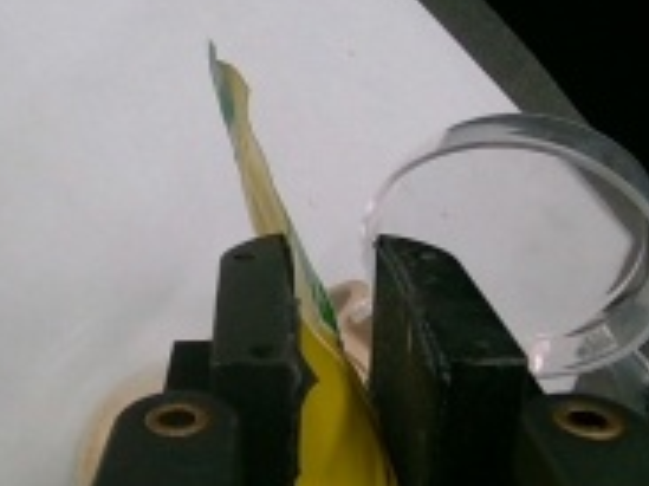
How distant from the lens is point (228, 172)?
0.344 metres

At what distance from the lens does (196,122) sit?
34.2 centimetres

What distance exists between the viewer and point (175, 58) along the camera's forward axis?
34.6cm

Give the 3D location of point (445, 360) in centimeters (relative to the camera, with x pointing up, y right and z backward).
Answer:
(-1.2, 1.2, -8.0)

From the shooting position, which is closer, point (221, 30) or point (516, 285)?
point (516, 285)

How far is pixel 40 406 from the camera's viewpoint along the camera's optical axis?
265 millimetres

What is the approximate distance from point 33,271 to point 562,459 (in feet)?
0.809

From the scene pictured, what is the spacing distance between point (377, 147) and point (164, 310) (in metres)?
0.151

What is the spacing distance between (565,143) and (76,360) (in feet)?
0.612

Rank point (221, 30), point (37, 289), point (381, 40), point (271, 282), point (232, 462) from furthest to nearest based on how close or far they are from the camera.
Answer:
point (381, 40) > point (221, 30) > point (37, 289) > point (271, 282) > point (232, 462)

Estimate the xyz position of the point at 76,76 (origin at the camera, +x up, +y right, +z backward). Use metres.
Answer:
(0.069, -0.103, -0.315)

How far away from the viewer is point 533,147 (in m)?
0.186

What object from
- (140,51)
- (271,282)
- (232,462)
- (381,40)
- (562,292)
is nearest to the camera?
(232,462)

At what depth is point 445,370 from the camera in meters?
0.079

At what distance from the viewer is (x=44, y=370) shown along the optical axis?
0.270m

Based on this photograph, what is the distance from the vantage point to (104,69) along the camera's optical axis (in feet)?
1.062

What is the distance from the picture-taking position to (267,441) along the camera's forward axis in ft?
0.261

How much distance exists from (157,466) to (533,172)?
0.147m

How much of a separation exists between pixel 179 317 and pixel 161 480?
0.247 m

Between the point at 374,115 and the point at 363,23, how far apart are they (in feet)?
0.179

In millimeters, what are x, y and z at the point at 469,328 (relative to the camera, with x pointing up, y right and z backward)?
(-9, 16, -86)

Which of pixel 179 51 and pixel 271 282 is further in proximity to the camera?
pixel 179 51

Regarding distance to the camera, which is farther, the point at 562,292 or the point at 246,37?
the point at 246,37
